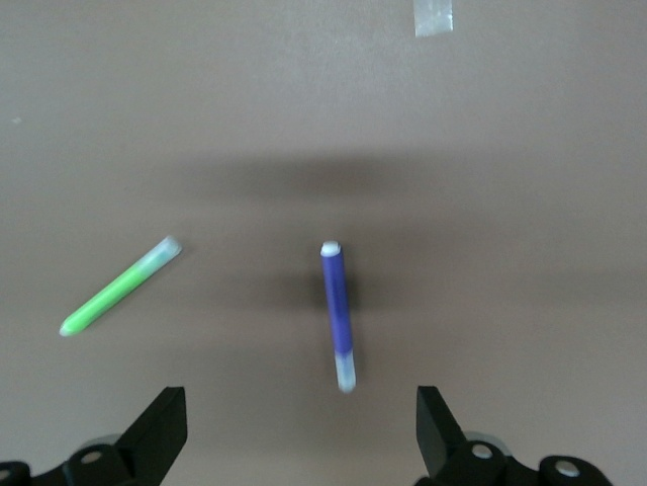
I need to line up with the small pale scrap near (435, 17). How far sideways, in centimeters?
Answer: 8.0 cm to the right, roughly.
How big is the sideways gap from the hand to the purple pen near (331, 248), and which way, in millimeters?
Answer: 13 mm to the right, roughly.
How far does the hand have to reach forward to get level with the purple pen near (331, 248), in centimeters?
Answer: 14.2 cm in the pointing direction.
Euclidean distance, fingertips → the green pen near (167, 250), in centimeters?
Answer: That's about 19.8 cm.
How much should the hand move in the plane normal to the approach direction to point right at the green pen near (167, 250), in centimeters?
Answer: Move the gripper 11.7 cm to the left and 4.6 cm up.
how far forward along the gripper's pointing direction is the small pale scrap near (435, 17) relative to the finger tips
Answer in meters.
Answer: Looks like 0.104 m.
